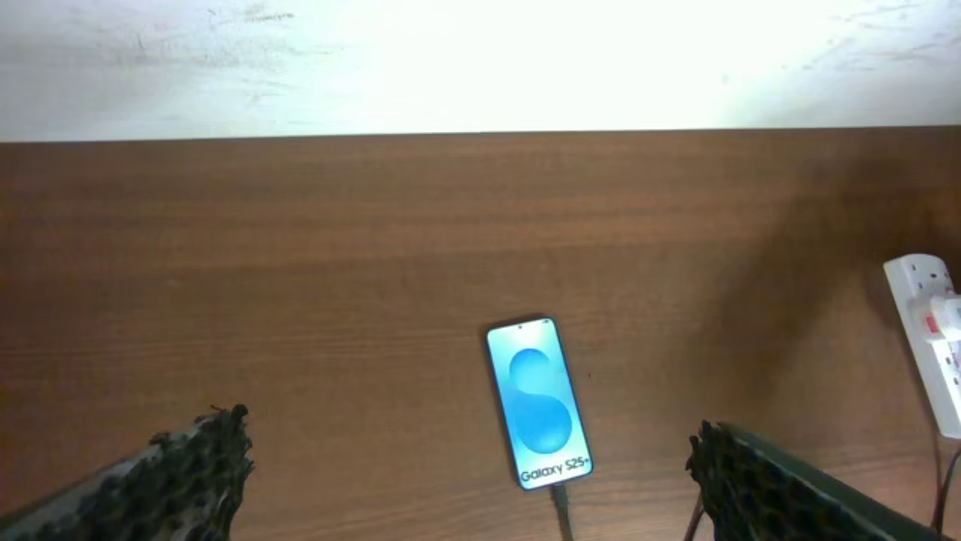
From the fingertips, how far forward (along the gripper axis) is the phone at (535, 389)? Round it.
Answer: 32 centimetres
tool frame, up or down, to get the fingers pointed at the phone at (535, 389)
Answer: down
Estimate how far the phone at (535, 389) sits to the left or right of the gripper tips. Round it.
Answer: 5 centimetres right
